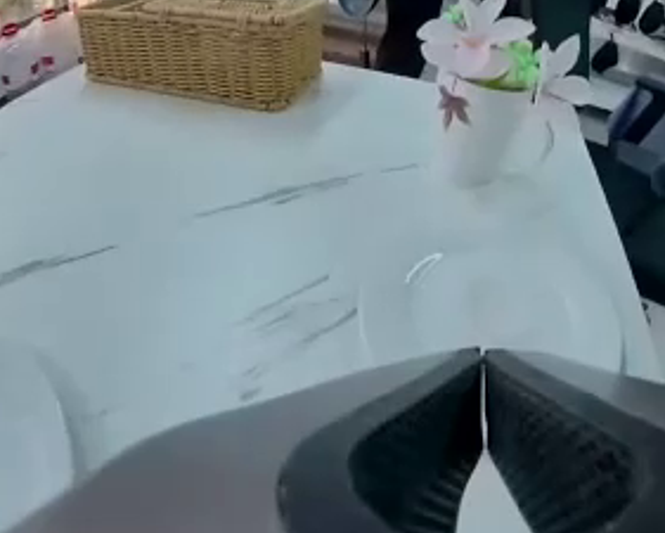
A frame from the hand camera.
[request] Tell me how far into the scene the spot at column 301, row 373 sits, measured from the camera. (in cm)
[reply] approx. 19.2 cm
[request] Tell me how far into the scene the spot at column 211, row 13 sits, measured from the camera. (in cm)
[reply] approx. 31.0 cm
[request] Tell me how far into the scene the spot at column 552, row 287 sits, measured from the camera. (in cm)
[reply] approx. 20.7 cm
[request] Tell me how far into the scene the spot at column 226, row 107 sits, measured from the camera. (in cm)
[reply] approx. 37.7 cm
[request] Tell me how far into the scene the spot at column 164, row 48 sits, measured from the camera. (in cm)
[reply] approx. 35.5 cm
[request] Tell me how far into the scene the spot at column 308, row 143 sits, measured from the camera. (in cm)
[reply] approx. 32.7 cm
